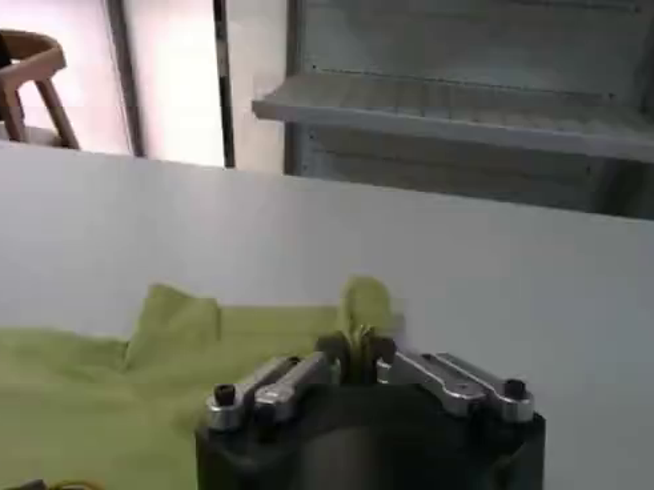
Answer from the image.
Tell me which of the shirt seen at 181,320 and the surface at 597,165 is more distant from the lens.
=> the surface at 597,165
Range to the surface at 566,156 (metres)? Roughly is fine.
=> about 1.19 metres
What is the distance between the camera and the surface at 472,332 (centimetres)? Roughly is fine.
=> about 24 centimetres
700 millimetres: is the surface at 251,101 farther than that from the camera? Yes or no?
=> yes
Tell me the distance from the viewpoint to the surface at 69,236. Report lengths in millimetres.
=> about 316 millimetres
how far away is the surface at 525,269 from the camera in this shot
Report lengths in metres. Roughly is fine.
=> about 0.30 metres
